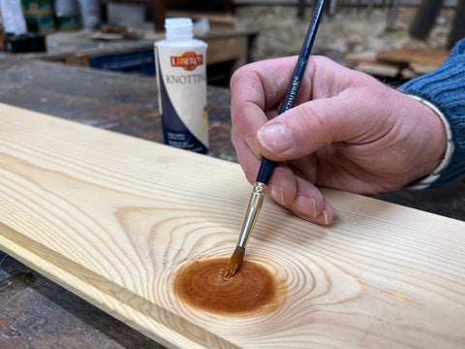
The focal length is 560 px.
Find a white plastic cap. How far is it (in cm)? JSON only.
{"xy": [178, 28], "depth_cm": 55.7}
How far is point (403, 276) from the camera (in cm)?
45.1
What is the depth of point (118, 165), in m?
0.55
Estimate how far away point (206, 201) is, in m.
0.51
